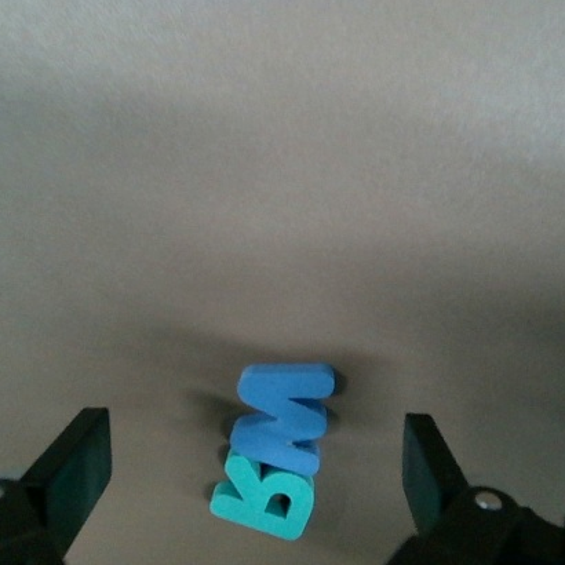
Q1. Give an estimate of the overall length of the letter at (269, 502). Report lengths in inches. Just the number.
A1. 1.3

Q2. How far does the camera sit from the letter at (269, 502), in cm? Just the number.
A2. 19.0

